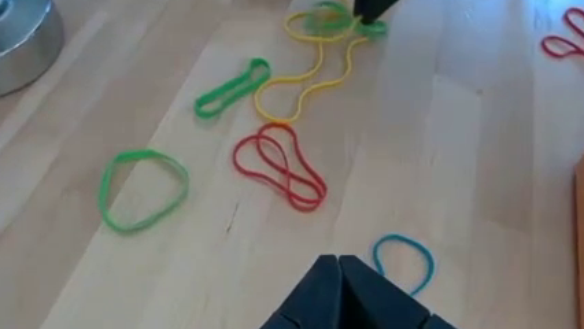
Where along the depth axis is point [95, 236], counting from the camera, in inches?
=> 10.4
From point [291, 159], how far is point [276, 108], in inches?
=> 1.8
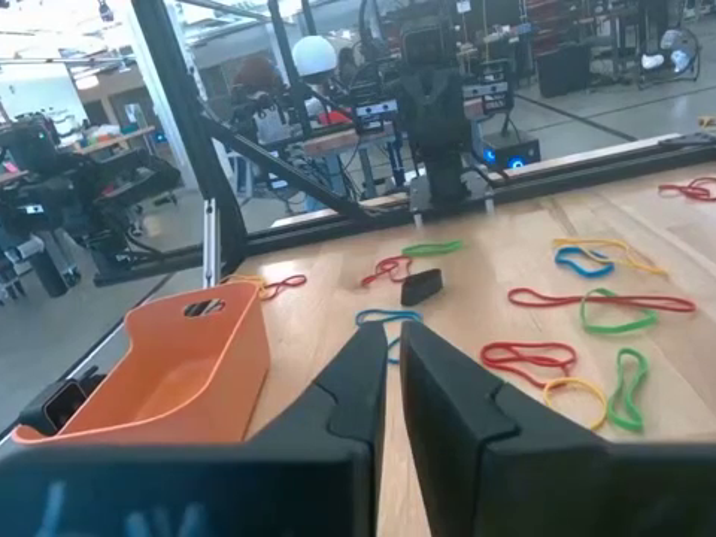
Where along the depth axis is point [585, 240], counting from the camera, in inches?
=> 21.7
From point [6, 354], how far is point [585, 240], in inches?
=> 139.1
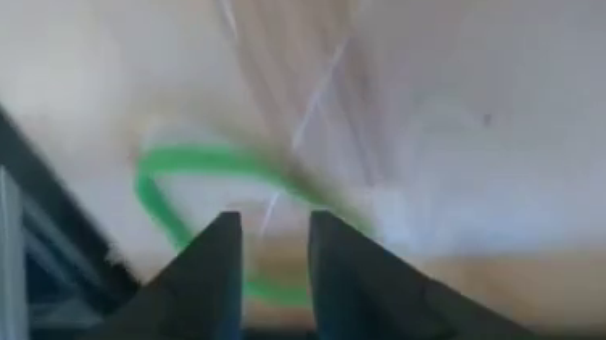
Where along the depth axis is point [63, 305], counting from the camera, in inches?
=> 6.8
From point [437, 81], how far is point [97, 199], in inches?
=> 3.7
